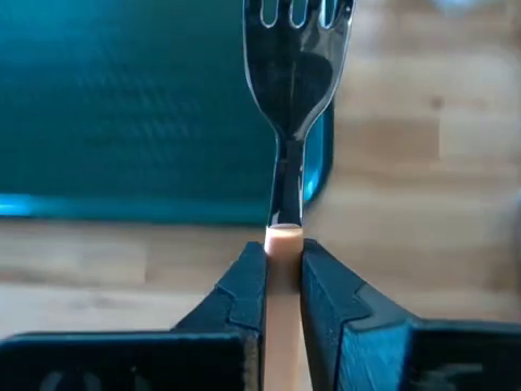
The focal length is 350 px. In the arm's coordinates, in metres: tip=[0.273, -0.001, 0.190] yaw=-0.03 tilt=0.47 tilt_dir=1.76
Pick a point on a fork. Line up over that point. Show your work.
Fork: pixel (291, 65)
Where the gripper would land: (282, 239)
Gap right in the image: about 0.004 m
Gap up in the image: about 0.055 m
Image right, in the arm's axes = (cos(yaw), sin(yaw)) = (cos(-0.03), sin(-0.03)) = (1.000, -0.030)
Image up, in the arm's axes = (-sin(yaw), cos(yaw)) = (0.030, 1.000)
Move = gap right * image right + gap up * image up = 0.004 * (1.000, -0.030) + 0.055 * (0.030, 1.000) = (0.006, 0.055) m
Target = tip + move = (0.273, -0.001) + (0.006, 0.055) = (0.279, 0.054) m
Length of the move = sqrt(0.006^2 + 0.055^2) = 0.055 m
Lined up before moving (within 0.02 m)? 0.055 >= 0.02, so no
